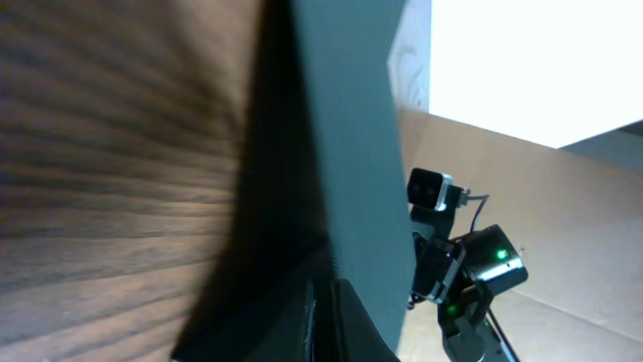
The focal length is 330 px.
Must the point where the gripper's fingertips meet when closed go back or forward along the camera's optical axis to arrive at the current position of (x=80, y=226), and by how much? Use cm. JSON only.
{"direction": "back", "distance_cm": 1.9}

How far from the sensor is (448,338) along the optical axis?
0.374 metres

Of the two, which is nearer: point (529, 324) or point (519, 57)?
point (519, 57)

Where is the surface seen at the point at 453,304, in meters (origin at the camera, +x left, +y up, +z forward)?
(-0.152, -0.144, 0.382)

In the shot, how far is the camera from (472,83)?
0.645 meters

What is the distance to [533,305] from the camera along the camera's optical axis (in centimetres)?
88.5

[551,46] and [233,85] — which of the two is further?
[551,46]

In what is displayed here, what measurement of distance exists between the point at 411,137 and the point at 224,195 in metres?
0.644

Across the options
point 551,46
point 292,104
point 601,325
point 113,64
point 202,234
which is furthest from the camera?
point 601,325

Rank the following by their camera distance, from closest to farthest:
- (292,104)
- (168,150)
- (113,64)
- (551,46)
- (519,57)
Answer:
1. (113,64)
2. (168,150)
3. (292,104)
4. (551,46)
5. (519,57)

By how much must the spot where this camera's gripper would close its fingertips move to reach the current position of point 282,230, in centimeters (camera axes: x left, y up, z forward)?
(2.3, 0.5, 9.8)

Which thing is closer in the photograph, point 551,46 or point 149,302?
point 149,302

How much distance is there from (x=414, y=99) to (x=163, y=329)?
1.630 feet

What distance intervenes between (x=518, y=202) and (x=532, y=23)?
63.1cm

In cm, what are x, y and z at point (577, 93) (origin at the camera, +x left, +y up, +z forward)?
(-42.1, 14.7, 53.6)

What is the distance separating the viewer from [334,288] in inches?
3.33

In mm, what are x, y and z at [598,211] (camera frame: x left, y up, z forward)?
(-719, -79, 845)

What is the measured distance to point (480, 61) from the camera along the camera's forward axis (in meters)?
0.547

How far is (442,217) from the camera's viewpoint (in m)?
0.357

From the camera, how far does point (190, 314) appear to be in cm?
13.2

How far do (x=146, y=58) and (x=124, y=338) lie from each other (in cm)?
8.5

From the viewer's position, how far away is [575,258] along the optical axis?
0.858 meters

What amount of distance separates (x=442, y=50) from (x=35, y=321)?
60.5 centimetres

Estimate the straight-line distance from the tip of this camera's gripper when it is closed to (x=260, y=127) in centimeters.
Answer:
7.2

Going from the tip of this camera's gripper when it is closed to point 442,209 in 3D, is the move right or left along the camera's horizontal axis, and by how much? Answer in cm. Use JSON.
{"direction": "right", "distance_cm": 13.0}

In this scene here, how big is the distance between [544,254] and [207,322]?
0.993 metres

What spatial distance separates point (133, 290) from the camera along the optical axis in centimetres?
9.8
